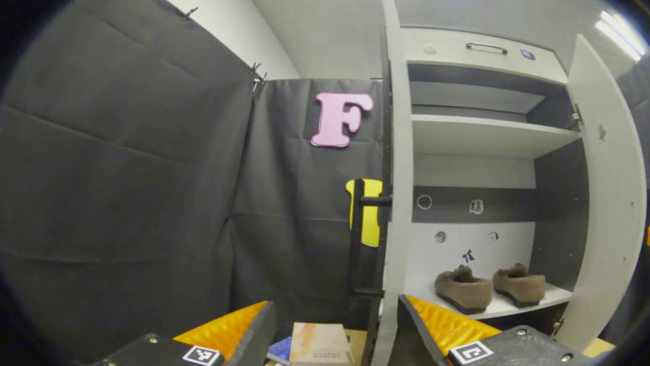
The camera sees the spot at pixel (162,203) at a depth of 69.6 cm.
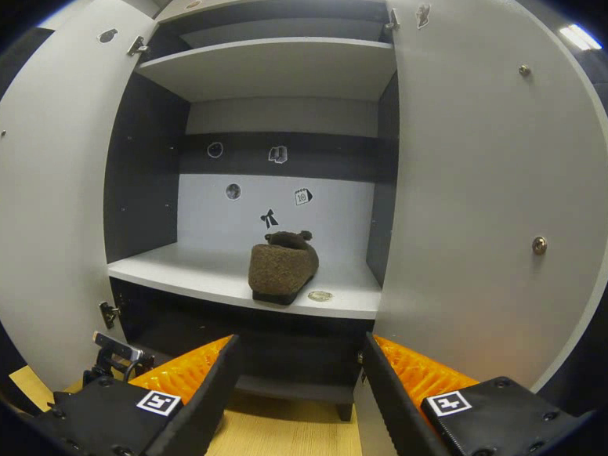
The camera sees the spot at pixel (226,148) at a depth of 57.5 cm.
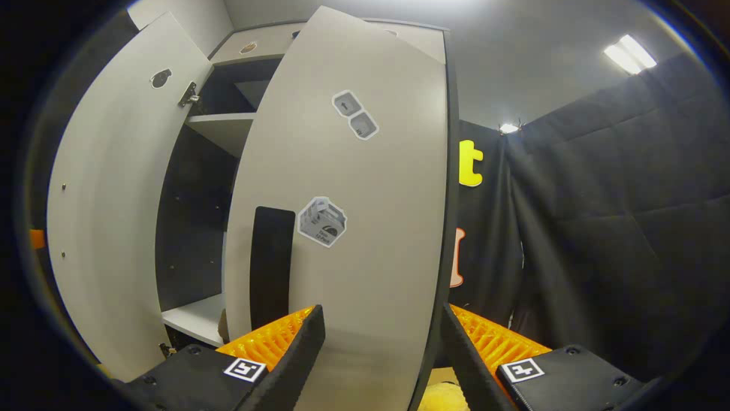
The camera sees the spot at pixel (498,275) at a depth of 94.7 cm.
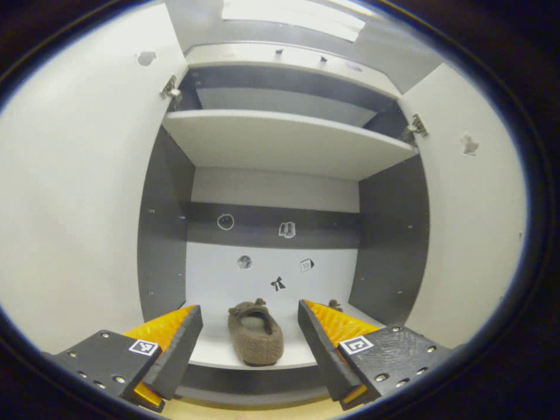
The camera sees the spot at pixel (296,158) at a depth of 41.7 cm.
